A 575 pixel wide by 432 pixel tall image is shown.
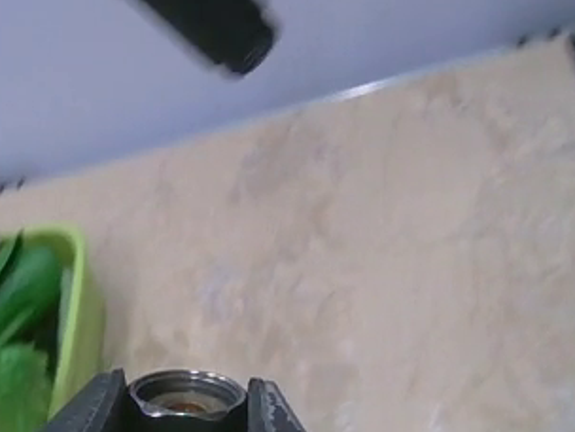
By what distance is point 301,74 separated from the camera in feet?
2.729

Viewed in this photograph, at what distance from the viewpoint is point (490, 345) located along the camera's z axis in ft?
1.744

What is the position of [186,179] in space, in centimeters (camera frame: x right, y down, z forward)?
(-10.8, -3.8, 78.0)

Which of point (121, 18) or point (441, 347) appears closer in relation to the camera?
point (441, 347)

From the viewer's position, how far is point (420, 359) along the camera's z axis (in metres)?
0.542

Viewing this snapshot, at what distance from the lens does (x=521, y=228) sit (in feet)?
1.952

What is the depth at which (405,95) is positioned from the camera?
0.756 metres

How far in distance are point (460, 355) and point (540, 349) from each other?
5.3 cm

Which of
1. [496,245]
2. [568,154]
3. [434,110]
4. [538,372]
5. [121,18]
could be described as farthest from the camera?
[121,18]

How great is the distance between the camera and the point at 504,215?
0.609 metres

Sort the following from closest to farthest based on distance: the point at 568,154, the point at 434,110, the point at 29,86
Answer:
the point at 568,154, the point at 434,110, the point at 29,86

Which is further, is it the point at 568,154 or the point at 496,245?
the point at 568,154

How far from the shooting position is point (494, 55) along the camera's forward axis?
75.3 cm

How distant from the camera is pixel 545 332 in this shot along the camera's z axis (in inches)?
20.69

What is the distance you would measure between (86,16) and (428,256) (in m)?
0.445

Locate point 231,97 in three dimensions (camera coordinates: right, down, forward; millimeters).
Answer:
(-65, -134, 855)

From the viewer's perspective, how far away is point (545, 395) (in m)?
0.494

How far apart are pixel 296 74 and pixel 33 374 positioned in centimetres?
47.0

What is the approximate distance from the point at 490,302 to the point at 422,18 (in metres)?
0.347

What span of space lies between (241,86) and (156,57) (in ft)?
0.327

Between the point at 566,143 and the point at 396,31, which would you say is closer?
the point at 566,143

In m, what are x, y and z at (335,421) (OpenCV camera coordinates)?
(0.034, 0.148, 0.528)

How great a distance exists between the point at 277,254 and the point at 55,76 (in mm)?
368
